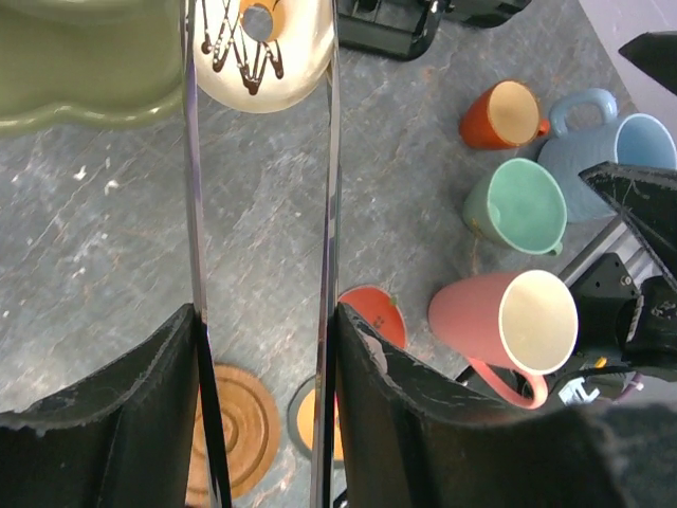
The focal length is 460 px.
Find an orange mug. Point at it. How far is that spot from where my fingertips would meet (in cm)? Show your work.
Where the fingertips would meet: pixel (266, 313), depth ≈ 14.9 cm
Orange mug: pixel (504, 122), depth ≈ 42.8 cm
Ahead = object depth - fingertip depth = 42.8 - 14.9 = 27.9 cm
Right of the fingertips ≈ 22.0 cm
Down from the fingertips ≈ -14.4 cm
Distance = sqrt(ahead^2 + right^2 + down^2) = sqrt(27.9^2 + 22.0^2 + (-14.4)^2) = 38.3 cm
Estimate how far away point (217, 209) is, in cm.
38.9
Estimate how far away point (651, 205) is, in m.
0.208
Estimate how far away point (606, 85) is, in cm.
55.5
